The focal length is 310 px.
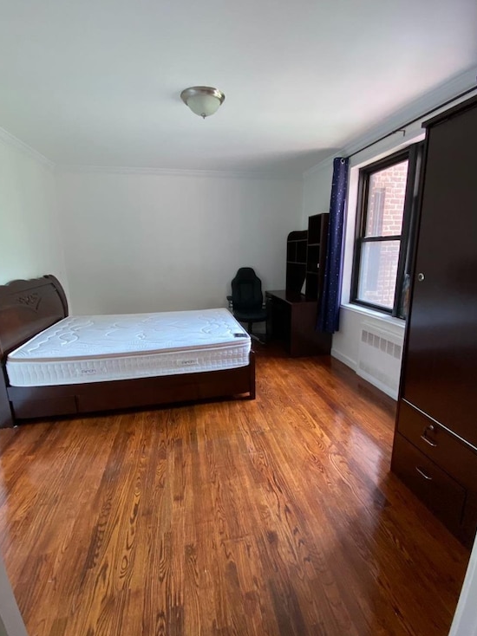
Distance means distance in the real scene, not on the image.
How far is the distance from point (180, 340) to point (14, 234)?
1.91 metres

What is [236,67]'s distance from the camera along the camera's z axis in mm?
1824

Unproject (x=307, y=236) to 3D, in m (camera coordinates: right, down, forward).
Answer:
(0.93, -1.09, 4.11)

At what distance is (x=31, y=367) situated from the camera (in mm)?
2340

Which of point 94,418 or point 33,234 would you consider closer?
point 94,418

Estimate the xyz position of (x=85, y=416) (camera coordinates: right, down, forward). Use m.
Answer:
(-1.31, 0.84, 2.60)

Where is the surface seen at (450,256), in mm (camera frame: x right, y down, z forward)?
(995, -285, 1431)

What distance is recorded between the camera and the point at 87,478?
6.20ft

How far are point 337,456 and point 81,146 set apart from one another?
377 cm

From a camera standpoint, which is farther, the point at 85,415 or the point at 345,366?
the point at 345,366

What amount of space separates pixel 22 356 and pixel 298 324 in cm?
284

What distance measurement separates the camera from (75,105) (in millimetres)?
2283

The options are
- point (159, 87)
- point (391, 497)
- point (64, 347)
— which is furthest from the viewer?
point (64, 347)

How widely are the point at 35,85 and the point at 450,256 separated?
2672 millimetres

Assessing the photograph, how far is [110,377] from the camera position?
2497 millimetres

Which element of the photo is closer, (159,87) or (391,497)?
(391,497)

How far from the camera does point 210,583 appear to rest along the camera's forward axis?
4.23 feet

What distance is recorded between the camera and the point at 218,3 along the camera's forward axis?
1360 mm

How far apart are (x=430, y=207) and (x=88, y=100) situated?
7.79ft

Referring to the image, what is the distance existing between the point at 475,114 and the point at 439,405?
4.35ft

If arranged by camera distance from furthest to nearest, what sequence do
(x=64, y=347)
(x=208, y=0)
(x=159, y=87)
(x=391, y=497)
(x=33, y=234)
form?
1. (x=33, y=234)
2. (x=64, y=347)
3. (x=159, y=87)
4. (x=391, y=497)
5. (x=208, y=0)

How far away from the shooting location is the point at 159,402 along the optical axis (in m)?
2.64

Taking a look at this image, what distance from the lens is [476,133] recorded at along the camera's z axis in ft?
4.26
